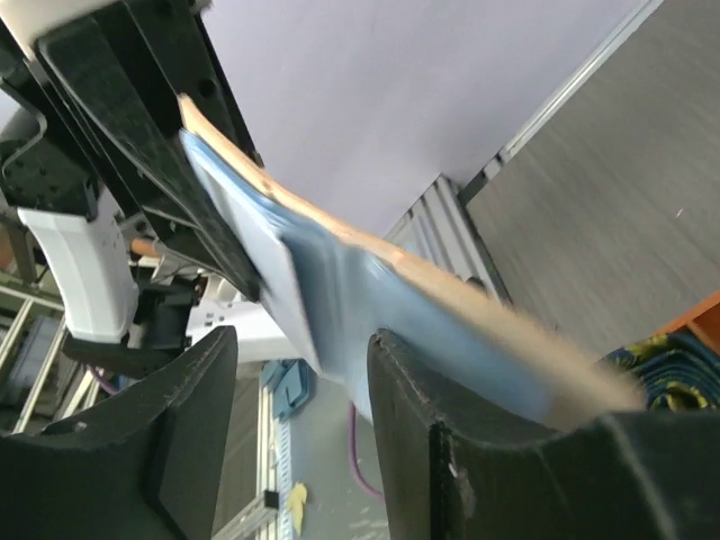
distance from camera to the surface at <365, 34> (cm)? 59.4 cm
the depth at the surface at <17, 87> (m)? 0.248 m
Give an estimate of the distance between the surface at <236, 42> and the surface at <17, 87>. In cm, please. 37.5 cm
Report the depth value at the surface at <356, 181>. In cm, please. 73.6 cm
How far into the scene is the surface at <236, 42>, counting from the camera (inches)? 22.7 in
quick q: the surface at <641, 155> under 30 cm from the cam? nope
